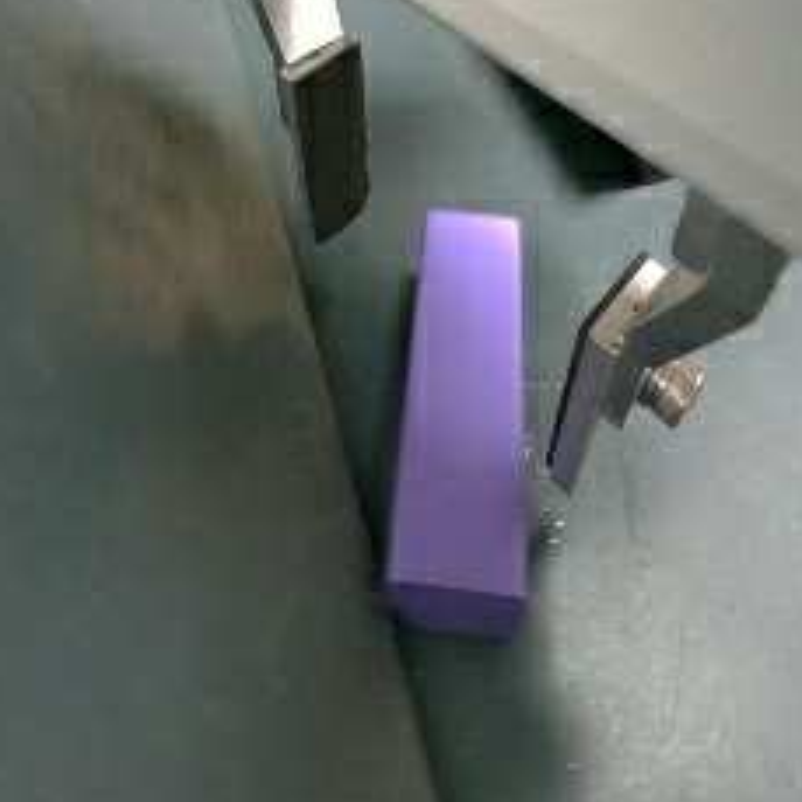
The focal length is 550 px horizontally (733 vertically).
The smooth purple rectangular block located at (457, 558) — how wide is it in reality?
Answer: Probably around 3.1 cm.
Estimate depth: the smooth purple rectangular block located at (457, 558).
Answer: Somewhere near 12.7 cm.
